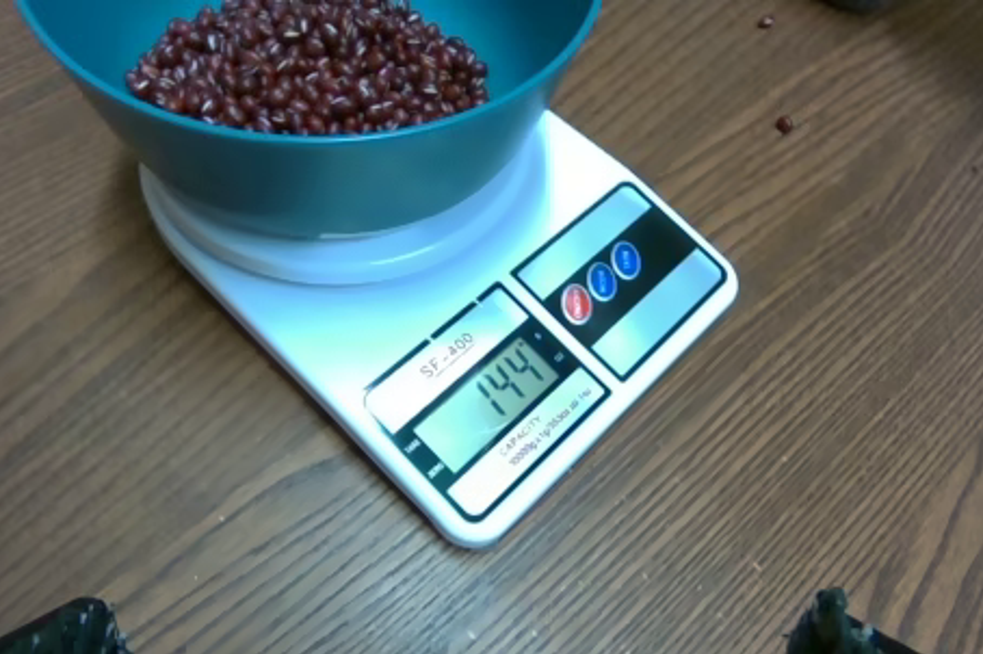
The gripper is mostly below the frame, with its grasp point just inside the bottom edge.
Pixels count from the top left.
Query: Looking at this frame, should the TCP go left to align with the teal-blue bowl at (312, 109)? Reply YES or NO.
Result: YES.
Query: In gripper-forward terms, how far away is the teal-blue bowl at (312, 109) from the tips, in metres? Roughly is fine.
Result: The remaining forward travel before the fingers are even with the teal-blue bowl at (312, 109) is 0.17 m.
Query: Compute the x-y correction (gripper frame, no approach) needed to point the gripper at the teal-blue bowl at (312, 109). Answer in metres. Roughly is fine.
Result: To line the gripper up with the teal-blue bowl at (312, 109) in its own frame, it should move 0.05 m left and 0.05 m up.
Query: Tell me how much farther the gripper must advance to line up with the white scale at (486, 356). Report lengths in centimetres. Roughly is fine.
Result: The approach-axis offset between the TCP and the white scale at (486, 356) is 15 cm.
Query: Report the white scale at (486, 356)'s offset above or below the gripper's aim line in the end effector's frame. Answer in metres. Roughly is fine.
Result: The gripper's vertical error to the white scale at (486, 356), expressed in its own frame, is 0.02 m down.
